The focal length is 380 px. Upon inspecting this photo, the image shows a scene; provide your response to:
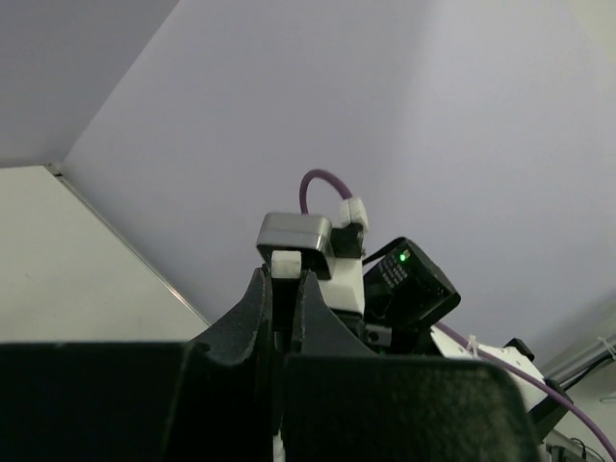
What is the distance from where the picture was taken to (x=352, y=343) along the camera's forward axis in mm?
79

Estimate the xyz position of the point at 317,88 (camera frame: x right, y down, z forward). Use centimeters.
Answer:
(1.9, -26.9, 69.6)

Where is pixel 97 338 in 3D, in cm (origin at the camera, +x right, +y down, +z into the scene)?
(-31.7, 15.9, 56.7)

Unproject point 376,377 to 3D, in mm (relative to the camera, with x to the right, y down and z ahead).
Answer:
(6, 12, 32)

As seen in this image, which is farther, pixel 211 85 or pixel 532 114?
pixel 211 85

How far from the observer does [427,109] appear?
0.678 m

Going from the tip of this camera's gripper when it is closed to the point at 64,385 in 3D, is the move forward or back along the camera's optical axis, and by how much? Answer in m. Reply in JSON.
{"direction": "back", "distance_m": 0.117}

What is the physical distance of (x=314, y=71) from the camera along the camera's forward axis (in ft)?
2.263

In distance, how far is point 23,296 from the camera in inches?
20.62

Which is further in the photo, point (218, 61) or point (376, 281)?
point (218, 61)

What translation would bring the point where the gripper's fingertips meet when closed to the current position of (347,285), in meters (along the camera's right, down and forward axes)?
(0.031, 0.014, 0.083)

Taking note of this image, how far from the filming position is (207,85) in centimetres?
72.1

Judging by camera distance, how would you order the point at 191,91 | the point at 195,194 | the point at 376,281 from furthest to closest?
the point at 195,194 → the point at 191,91 → the point at 376,281

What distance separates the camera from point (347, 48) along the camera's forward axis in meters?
0.672

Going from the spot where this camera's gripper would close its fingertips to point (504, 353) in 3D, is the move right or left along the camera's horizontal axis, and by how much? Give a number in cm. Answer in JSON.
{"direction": "right", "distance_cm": 23.9}

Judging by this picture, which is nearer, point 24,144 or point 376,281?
point 376,281

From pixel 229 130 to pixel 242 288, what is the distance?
329 millimetres

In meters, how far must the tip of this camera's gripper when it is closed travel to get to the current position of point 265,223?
0.079

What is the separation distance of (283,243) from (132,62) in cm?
69.6

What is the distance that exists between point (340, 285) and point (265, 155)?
549mm

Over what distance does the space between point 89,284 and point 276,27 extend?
556 mm

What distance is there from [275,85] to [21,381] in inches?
28.87

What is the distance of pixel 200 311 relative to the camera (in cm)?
83.9

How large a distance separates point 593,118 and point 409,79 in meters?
0.323

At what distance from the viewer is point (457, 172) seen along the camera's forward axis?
0.698m

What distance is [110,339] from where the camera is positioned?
58.1cm

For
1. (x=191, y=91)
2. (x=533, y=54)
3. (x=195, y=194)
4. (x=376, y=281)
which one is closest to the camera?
(x=376, y=281)
